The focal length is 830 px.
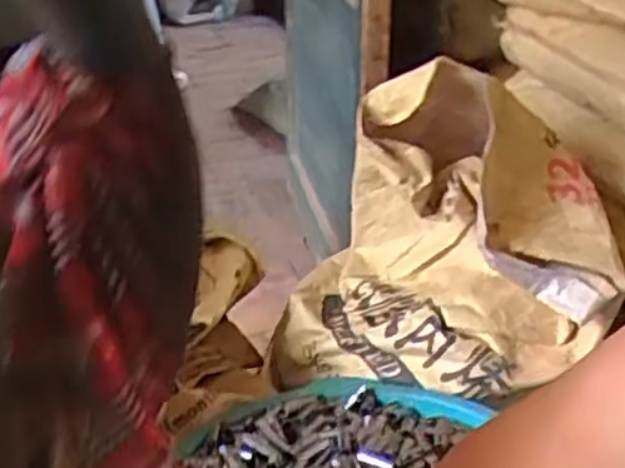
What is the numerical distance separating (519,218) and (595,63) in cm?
24.8

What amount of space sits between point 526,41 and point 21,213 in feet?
3.077

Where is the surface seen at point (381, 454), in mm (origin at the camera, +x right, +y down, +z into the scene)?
(65, 210, 794)

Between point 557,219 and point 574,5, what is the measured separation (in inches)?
11.65

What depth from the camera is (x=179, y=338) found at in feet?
1.087

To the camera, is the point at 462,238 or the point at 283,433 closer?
the point at 283,433

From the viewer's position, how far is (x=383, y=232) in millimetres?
1146

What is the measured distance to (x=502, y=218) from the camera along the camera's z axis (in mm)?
861

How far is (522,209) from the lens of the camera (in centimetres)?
87.9

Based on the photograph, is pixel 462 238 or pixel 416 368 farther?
pixel 462 238

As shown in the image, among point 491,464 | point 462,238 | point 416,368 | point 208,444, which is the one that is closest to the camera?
point 491,464

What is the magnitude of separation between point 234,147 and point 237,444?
4.820 feet

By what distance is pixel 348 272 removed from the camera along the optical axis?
43.45 inches

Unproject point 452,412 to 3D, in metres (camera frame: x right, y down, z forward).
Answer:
(0.147, 0.187, 0.882)

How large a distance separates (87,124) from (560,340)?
0.755m

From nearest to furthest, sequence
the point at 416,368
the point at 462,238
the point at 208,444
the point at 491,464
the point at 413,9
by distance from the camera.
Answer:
1. the point at 491,464
2. the point at 208,444
3. the point at 416,368
4. the point at 462,238
5. the point at 413,9

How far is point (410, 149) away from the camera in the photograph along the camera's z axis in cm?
100.0

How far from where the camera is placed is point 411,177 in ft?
3.236

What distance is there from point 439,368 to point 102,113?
70.0 centimetres

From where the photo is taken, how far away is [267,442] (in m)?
0.828

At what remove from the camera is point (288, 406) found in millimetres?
896

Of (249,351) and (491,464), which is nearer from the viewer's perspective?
(491,464)

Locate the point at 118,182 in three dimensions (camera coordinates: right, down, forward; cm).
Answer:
(-6.9, -1.9, 29.5)
